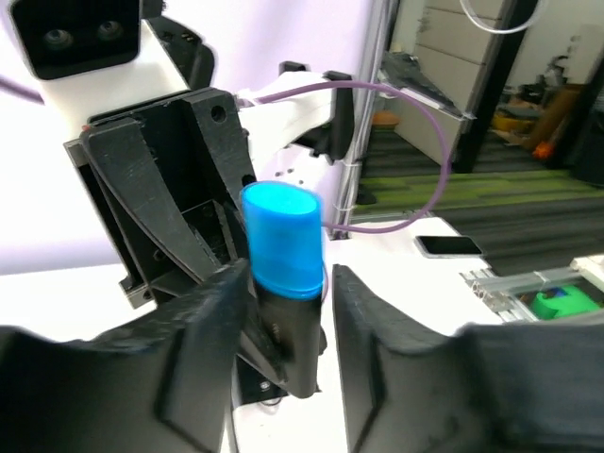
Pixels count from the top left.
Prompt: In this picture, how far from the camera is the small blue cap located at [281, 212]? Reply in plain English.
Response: 10.2cm from the camera.

